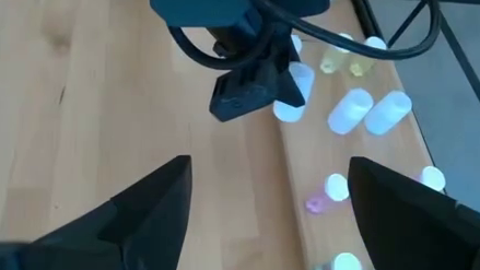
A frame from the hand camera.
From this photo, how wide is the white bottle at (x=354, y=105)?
A gripper closing on the white bottle at (x=354, y=105) needs an opening of about 34 mm.
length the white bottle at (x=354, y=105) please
Taking its longest dimension, the white bottle at (x=354, y=105) measures about 66 mm.
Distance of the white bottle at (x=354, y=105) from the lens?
The z-distance from the camera to the white bottle at (x=354, y=105) is 412 mm.
